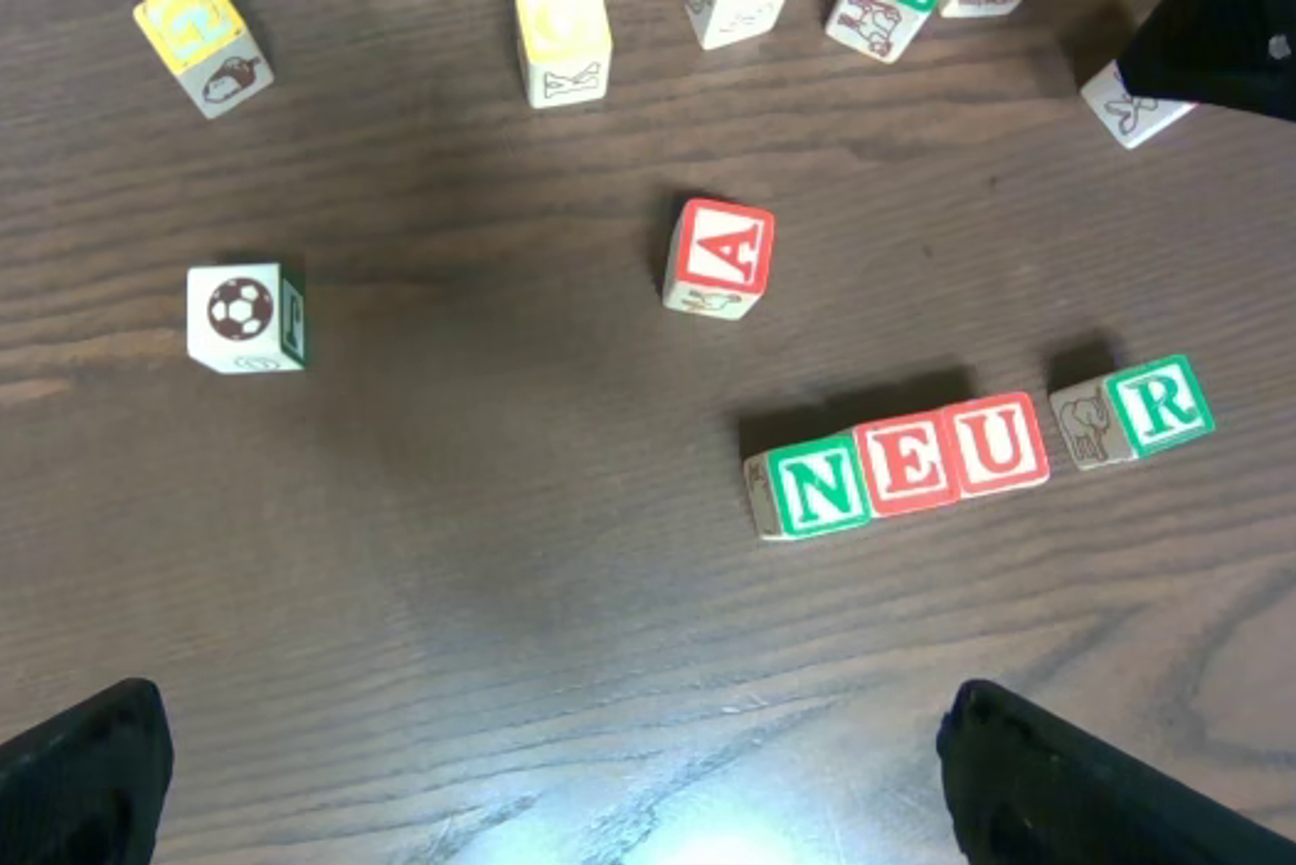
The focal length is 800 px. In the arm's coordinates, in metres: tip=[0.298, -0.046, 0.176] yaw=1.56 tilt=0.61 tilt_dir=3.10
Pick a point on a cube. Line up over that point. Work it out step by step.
Cube: pixel (242, 299)
Spot straight below the gripper: (533, 626)
Gap right in the image: about -0.095 m
Gap up in the image: about 0.105 m
Image right, in the arm's axes = (cos(yaw), sin(yaw)) = (cos(1.56), sin(1.56)) = (0.011, 1.000)
Image up, in the arm's axes = (-sin(yaw), cos(yaw)) = (-1.000, 0.011)
Move = gap right * image right + gap up * image up = -0.095 * (0.011, 1.000) + 0.105 * (-1.000, 0.011) = (-0.106, -0.094) m
New position = tip + move = (0.298, -0.046) + (-0.106, -0.094) = (0.192, -0.140) m
Length of the move = sqrt((-0.106)^2 + (-0.094)^2) = 0.142 m
Already lined up (within 0.02 m)? 0.142 >= 0.02, so no
